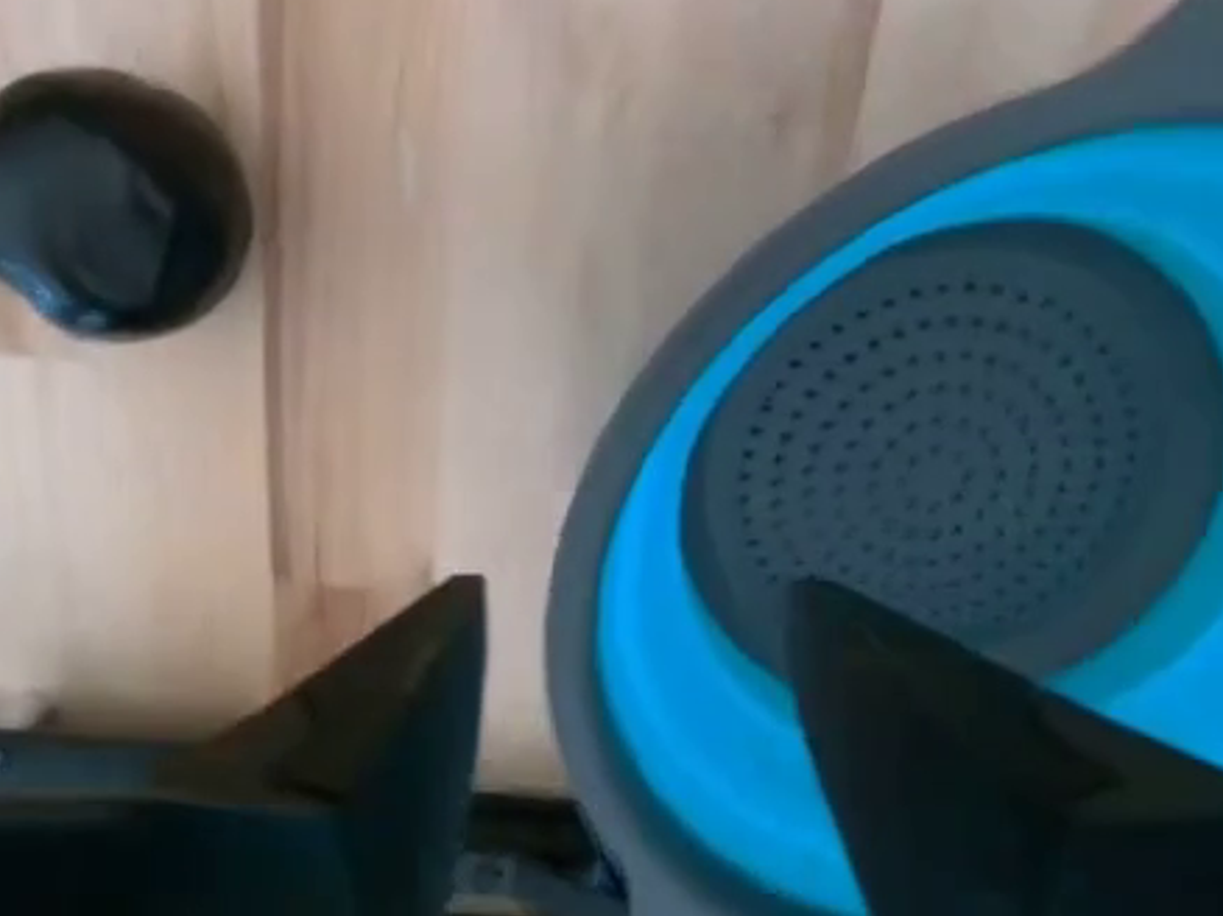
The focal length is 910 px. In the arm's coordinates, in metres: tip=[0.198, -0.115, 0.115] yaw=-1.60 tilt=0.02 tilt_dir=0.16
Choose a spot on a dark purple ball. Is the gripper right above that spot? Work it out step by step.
Dark purple ball: at (101, 205)
Spot straight below the gripper: (621, 485)
Gap right in the image: about -0.100 m
Gap up in the image: about 0.045 m
Image right, in the arm's axes = (cos(yaw), sin(yaw)) = (cos(-1.60), sin(-1.60)) = (-0.029, -1.000)
Image up, in the arm's axes = (-sin(yaw), cos(yaw)) = (1.000, -0.029)
Move = gap right * image right + gap up * image up = -0.100 * (-0.029, -1.000) + 0.045 * (1.000, -0.029) = (0.048, 0.099) m
New position = tip + move = (0.198, -0.115) + (0.048, 0.099) = (0.246, -0.016) m
Distance to move = sqrt(0.048^2 + 0.099^2) = 0.110 m
Lined up (within 0.02 m)? 0.110 >= 0.02, so no
